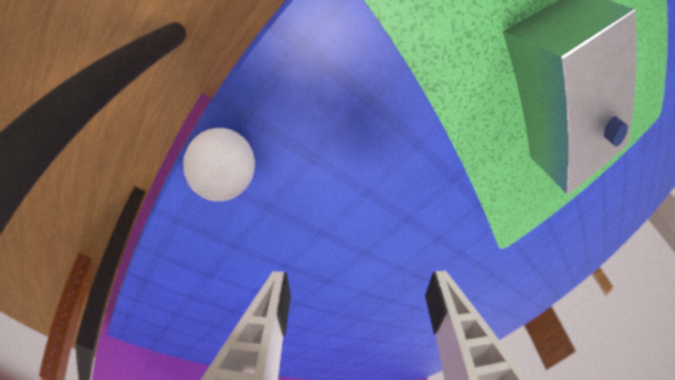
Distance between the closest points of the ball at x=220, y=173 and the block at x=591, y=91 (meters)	0.161 metres
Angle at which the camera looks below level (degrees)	49°
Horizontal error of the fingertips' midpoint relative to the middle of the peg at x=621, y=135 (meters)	0.197 metres
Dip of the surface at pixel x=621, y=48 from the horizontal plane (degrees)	0°
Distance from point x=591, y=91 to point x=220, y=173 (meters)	0.205 metres
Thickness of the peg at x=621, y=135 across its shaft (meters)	0.018 metres
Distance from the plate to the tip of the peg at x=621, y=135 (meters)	0.010 metres
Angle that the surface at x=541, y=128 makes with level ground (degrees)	90°
